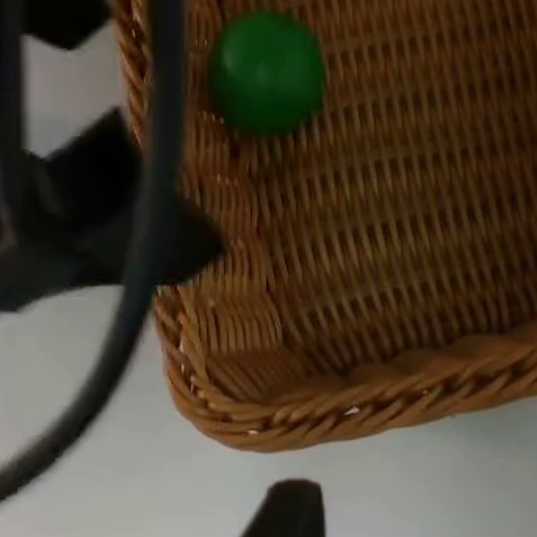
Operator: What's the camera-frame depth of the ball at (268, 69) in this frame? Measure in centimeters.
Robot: 34.1
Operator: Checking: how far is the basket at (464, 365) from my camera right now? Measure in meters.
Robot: 0.292
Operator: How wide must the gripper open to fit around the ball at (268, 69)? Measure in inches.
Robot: 1.7
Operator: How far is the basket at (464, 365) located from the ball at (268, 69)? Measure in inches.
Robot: 5.1
